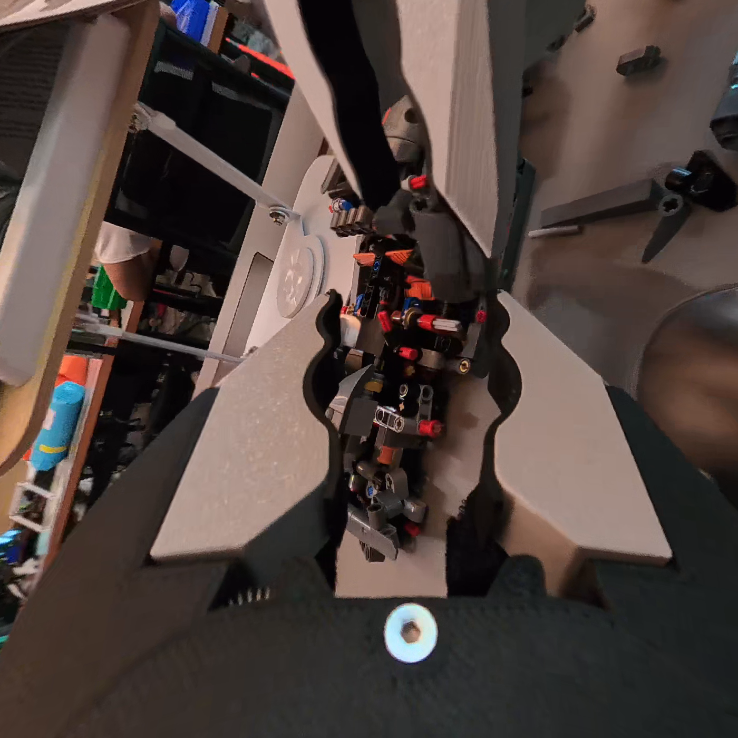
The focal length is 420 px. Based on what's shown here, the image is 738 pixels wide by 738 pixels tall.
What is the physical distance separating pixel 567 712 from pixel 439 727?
1.3 cm

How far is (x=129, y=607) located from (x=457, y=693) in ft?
0.141

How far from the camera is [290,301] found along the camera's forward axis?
1.191ft

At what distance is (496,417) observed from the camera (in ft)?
0.595

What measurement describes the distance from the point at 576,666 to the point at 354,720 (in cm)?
2.4

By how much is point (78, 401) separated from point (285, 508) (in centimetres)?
209.7

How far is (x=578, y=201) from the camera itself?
6.22 inches

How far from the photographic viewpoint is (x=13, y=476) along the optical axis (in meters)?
1.791

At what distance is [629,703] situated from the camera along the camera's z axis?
0.044m

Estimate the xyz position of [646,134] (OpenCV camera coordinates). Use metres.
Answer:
(0.105, -0.089, 0.142)

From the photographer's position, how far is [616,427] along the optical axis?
0.078 metres

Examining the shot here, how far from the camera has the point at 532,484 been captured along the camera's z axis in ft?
0.229

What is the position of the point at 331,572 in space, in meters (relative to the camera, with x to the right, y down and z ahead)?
(-0.018, 0.109, 0.244)

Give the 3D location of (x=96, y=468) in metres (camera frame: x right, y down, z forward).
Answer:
(-1.031, 0.367, 1.812)

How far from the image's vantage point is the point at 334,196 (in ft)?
0.683

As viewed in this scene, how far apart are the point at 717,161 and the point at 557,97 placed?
86mm

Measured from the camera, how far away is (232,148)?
1.098m
